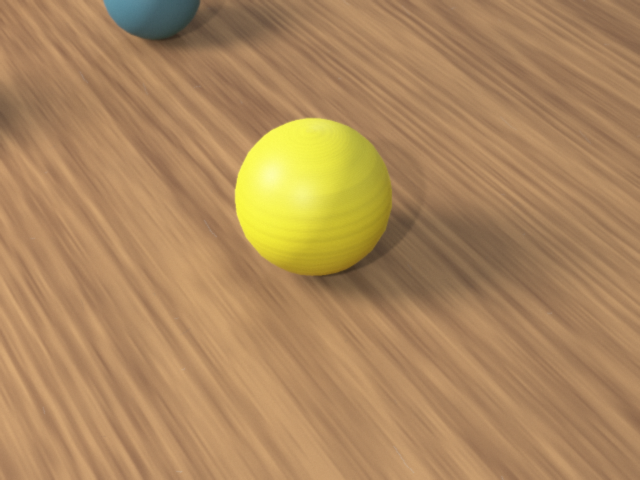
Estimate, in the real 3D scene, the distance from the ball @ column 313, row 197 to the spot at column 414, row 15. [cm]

26.8 cm

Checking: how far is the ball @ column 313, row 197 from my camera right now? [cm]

49.5 cm

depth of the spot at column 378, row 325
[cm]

51.1 cm

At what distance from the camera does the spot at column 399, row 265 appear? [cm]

54.2 cm

